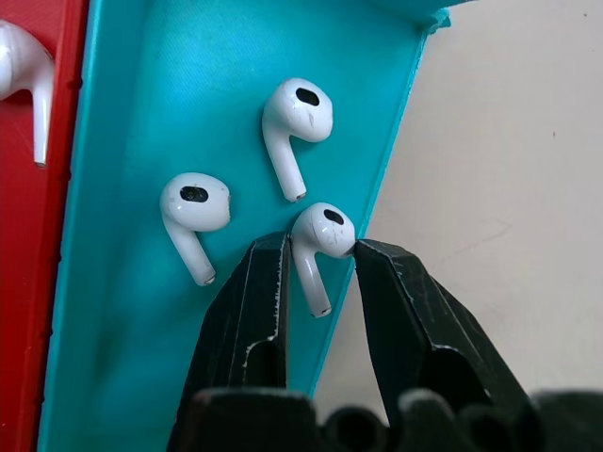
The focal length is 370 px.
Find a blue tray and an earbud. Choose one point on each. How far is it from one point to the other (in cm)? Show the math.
Blue tray: pixel (183, 72), depth ≈ 9.3 cm
Earbud: pixel (195, 200), depth ≈ 9.3 cm
Offset in the image plane ≈ 3.2 cm
Depth offset = 9.3 - 9.3 = 0.0 cm
Distance = √(offset in the image plane² + depth offset²) = √(3.2² + 0.0²) = 3.2 cm
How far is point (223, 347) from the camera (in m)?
0.060
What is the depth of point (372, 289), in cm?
8.4
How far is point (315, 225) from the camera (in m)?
0.095
